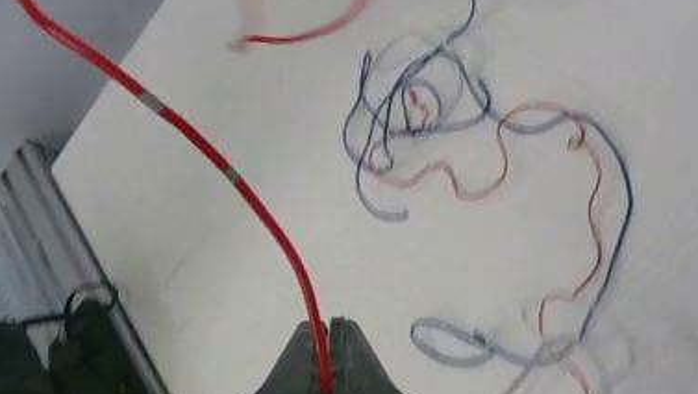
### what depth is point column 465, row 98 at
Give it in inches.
18.9

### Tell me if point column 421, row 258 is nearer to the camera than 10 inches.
Nope

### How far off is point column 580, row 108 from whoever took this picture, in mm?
433

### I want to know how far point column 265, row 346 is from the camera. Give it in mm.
528

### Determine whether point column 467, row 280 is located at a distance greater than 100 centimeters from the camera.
Nope

